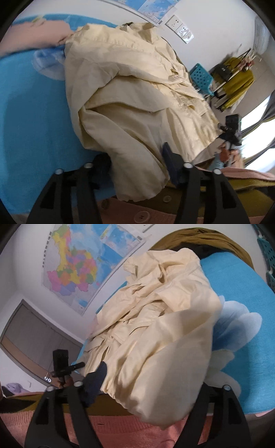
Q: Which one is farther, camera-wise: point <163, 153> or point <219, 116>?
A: point <219, 116>
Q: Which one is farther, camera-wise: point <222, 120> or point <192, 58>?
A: point <222, 120>
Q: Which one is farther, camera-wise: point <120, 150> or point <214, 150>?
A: point <214, 150>
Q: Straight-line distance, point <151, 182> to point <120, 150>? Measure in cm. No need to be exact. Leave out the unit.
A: 4
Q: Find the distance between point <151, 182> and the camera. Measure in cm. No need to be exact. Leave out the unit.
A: 8
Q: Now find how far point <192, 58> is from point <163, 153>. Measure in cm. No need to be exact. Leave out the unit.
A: 90
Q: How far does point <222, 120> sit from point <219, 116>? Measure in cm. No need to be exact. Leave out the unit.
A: 7
